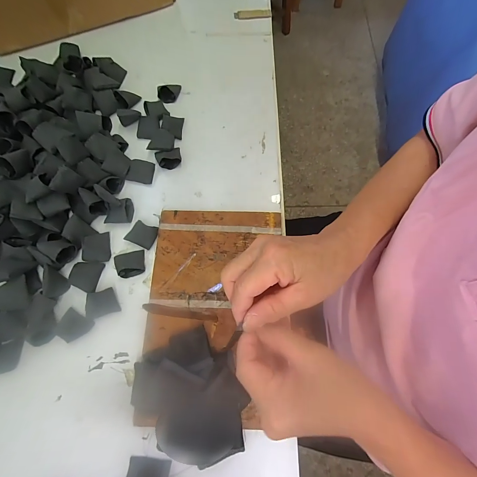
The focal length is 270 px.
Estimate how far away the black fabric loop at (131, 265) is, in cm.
36.7
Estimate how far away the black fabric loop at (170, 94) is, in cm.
46.7
